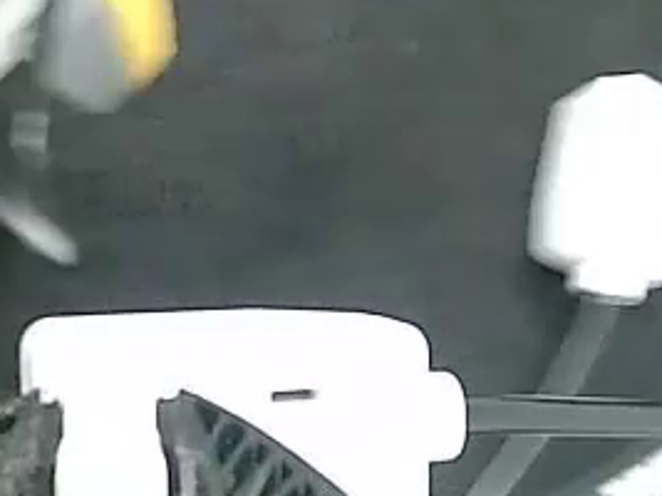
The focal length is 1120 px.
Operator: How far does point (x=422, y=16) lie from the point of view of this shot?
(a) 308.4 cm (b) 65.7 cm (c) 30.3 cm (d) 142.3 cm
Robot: c
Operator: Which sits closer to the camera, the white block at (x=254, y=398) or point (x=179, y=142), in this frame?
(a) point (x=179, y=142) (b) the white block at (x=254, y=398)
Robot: b
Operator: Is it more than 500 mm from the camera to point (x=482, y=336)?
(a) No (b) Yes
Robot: a
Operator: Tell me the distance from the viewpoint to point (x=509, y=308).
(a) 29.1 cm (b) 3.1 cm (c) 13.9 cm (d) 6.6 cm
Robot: a
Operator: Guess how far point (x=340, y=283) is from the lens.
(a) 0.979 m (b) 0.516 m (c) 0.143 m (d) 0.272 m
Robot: d
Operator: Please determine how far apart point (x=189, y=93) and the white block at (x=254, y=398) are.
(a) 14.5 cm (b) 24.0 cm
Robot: a
